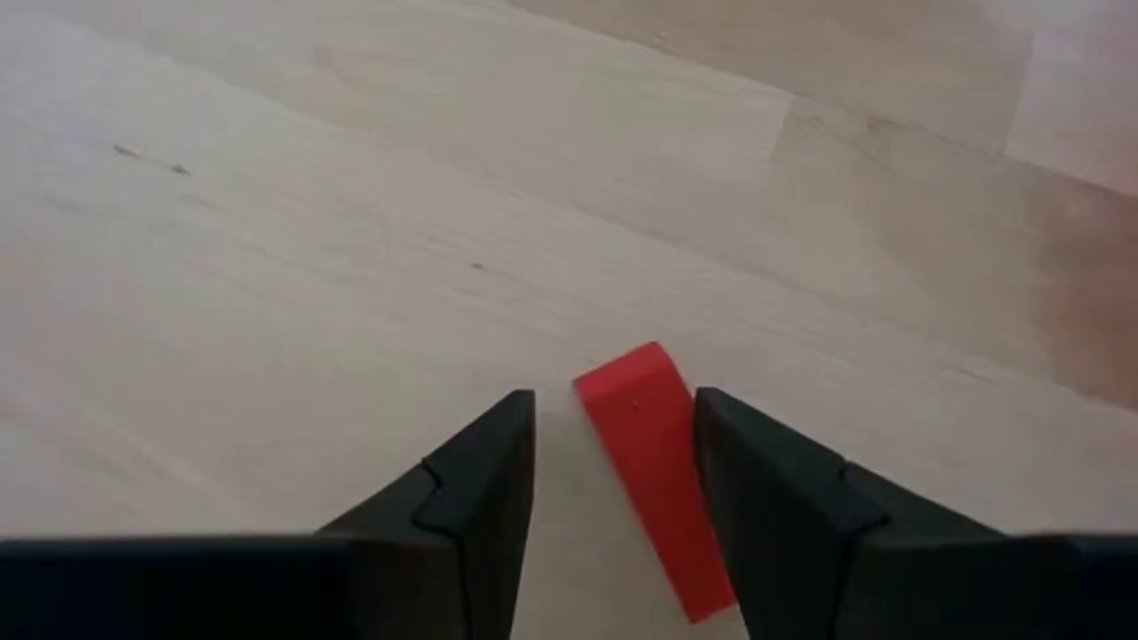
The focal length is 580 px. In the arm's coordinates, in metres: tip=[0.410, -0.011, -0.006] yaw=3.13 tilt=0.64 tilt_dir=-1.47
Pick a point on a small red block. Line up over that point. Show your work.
Small red block: pixel (653, 472)
Where the gripper would land: (622, 418)
Error right in the picture ≈ 0.005 m
Error up in the picture ≈ -0.010 m
Picture right, in the arm's axes = (cos(yaw), sin(yaw)) = (cos(3.13), sin(3.13)) = (-1.000, 0.012)
Picture up, in the arm's axes = (-sin(yaw), cos(yaw)) = (-0.012, -1.000)
Move = error right · picture right + error up · picture up = 0.005 · (-1.000, 0.012) + (-0.010) · (-0.012, -1.000) = (-0.005, 0.010) m
Goal = tip + move = (0.410, -0.011) + (-0.005, 0.010) = (0.405, -0.001) m
Length of the move = √((-0.005)² + 0.010²) = 0.011 m
Lined up already (within 0.02 m)? 0.011 < 0.02, so yes
